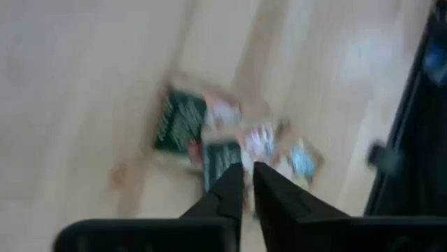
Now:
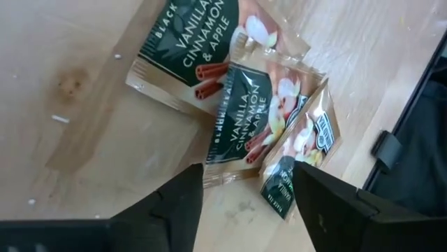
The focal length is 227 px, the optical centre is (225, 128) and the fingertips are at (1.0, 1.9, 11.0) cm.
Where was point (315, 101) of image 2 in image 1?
[285, 141]
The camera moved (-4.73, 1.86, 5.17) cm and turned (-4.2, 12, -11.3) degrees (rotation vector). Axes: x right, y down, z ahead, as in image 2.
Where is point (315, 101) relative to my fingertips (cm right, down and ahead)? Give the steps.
In image 1: (285, 141)
Lens distortion: small
Without the rotation = (285, 141) rotated by (4.2, -12, 11.3) degrees = (234, 131)
Disparity in x = 234 - 315 = -81 px
Pixels from centre = 234 - 225 = 9 px
Depth = (focal length × move right - pixels from centre × move ahead) / disparity = (227 × (-4.73) - 9 × 5.17) / (-81) = (-1073.71 - 46.53) / (-81) = -1120.24 / (-81) = 13.8 cm
Right of the camera = (x - centre x) × depth / focal length = (315 - 225) × 13.8 / 227 = 5.5 cm
Down from the camera = (y - centre y) × depth / focal length = (101 - 128) × 13.8 / 227 = -1.6 cm
From the fingertips = (right, down, depth) - fingertips = (5.5, -1.6, 13.8) - (1.0, 1.9, 11.0) = (4.5, -3.5, 2.8) cm
Would the fingertips close on that exact spot? no
